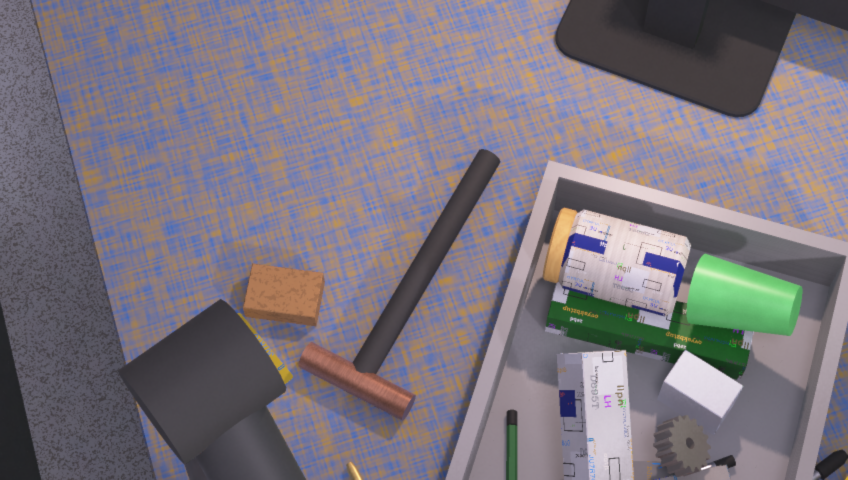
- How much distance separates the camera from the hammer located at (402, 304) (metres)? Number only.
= 1.5
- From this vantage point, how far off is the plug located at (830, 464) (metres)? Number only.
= 1.4
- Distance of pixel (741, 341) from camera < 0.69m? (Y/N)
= N.
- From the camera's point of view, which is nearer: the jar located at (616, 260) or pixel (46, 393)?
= jar located at (616, 260)
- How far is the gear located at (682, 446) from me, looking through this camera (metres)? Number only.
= 1.4
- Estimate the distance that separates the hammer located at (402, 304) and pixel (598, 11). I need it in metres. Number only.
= 0.4
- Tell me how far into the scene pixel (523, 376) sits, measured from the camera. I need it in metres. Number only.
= 1.5
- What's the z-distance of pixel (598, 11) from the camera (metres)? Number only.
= 1.6
